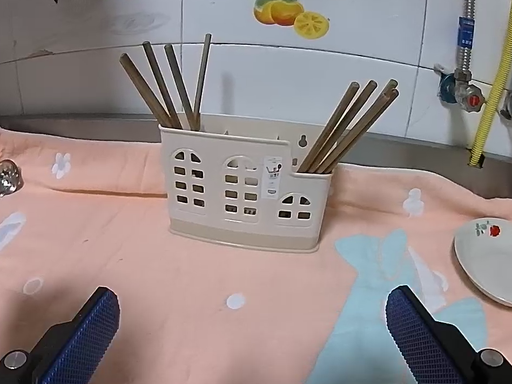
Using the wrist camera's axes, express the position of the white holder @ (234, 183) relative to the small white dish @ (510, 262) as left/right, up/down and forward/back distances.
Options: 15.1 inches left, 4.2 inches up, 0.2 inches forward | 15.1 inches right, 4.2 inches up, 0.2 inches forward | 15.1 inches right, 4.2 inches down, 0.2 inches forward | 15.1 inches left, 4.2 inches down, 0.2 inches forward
15.1 inches left, 4.2 inches up, 0.2 inches forward
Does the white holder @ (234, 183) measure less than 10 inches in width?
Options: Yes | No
Yes
